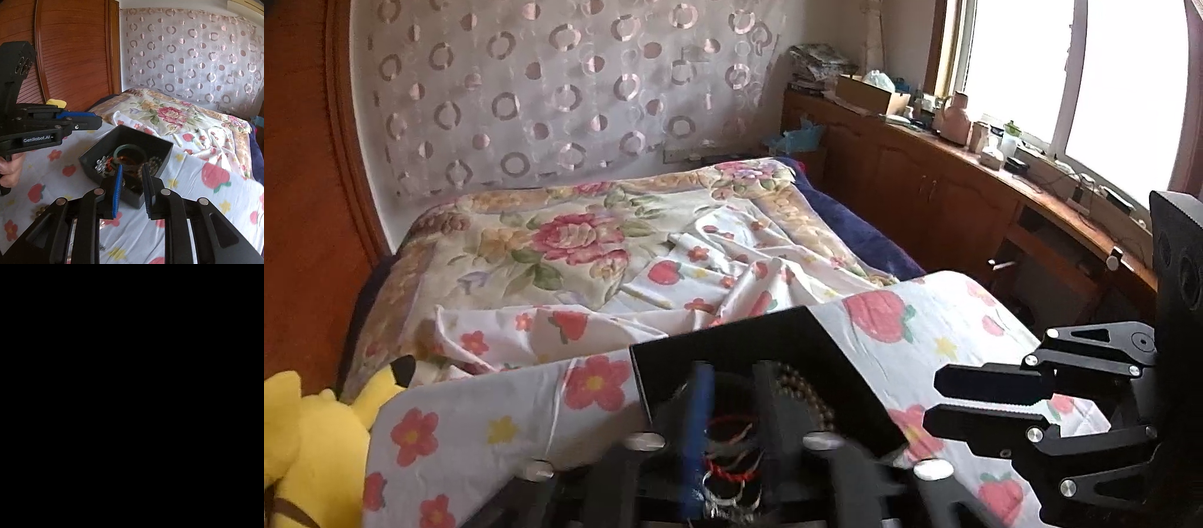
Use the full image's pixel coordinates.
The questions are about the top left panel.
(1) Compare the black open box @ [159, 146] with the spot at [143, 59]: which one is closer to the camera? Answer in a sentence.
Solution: Of the black open box @ [159, 146] and the spot at [143, 59], the lower depth value goes to the black open box @ [159, 146].
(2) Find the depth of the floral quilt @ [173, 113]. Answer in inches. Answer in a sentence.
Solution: In this image, the depth of the floral quilt @ [173, 113] is roughly 39.4 inches.
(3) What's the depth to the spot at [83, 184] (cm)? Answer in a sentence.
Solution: Relative to the camera, the spot at [83, 184] sits at a depth of 21.9 centimeters.
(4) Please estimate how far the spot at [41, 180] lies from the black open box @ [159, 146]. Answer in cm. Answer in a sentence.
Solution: Measured in 3D, the distance from the spot at [41, 180] to the black open box @ [159, 146] is 27.5 centimeters.
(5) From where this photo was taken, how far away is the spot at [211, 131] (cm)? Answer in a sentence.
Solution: In this image, the depth of the spot at [211, 131] is roughly 79.8 centimeters.
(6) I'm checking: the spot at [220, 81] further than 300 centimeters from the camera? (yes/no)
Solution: no
